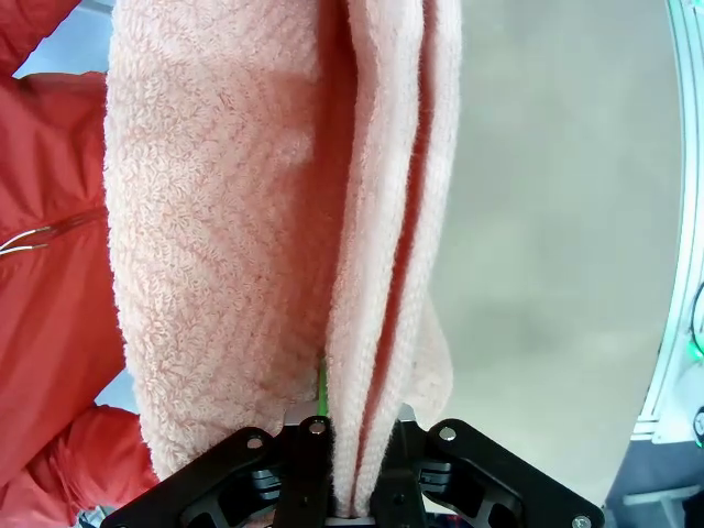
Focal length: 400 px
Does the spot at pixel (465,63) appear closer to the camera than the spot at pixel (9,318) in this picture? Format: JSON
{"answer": false}
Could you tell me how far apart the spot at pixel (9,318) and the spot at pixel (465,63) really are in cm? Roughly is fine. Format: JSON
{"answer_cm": 57}
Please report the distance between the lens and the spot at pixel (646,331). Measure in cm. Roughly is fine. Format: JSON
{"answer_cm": 43}
